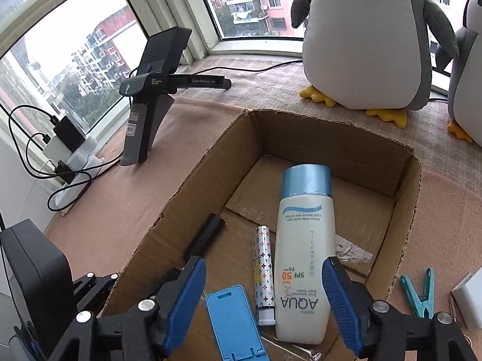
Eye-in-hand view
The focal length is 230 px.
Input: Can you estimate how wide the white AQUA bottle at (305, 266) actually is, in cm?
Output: 4.6
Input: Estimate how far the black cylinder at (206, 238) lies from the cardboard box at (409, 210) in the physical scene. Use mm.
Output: 173
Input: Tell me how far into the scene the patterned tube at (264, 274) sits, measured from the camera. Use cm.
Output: 17.9
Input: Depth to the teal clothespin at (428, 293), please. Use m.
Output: 0.141
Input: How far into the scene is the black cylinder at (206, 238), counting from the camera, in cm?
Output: 21.0
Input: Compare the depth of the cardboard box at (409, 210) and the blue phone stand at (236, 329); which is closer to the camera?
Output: cardboard box
